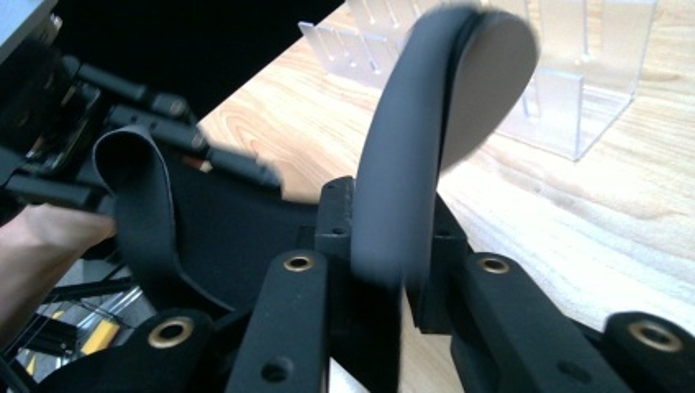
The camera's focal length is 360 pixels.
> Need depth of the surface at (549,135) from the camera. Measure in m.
0.225 meters
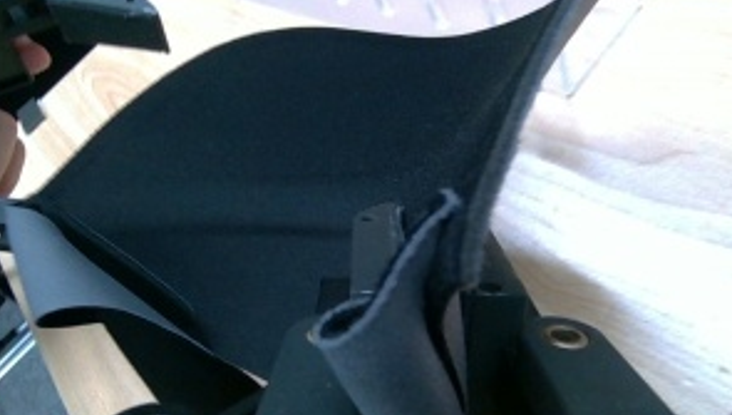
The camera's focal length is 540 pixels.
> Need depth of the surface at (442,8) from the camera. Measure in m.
0.266 meters
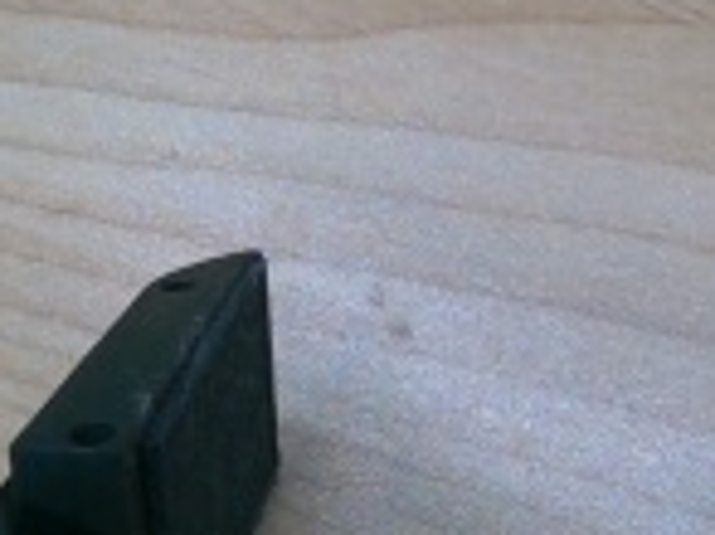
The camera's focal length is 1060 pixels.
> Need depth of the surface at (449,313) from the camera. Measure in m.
0.120 meters
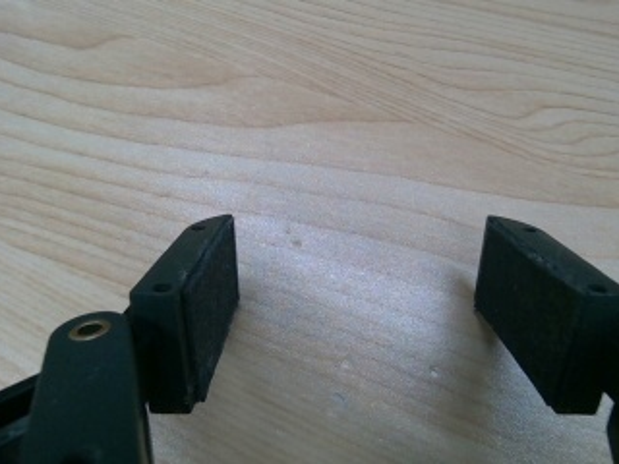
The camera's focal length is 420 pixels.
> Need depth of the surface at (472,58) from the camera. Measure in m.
0.149 meters
